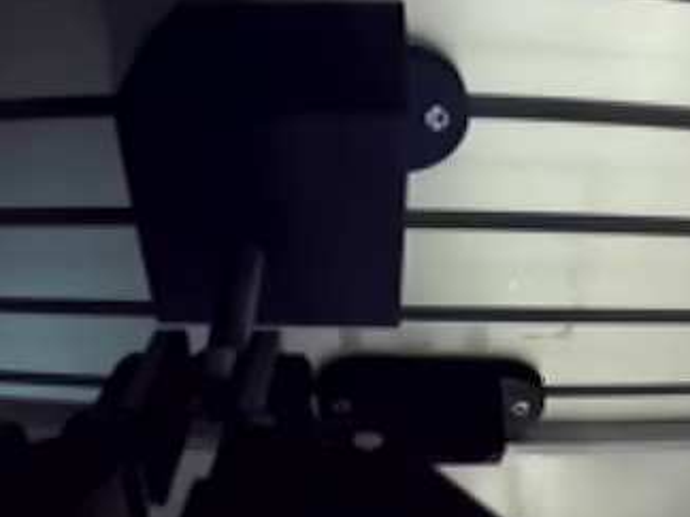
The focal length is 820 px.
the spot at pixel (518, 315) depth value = 0.341 m
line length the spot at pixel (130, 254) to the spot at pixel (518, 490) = 0.230 m
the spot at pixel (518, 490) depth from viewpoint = 0.406 m
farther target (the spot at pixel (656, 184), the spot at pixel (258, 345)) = the spot at pixel (656, 184)
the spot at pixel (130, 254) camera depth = 0.322 m
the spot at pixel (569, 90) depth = 0.266 m
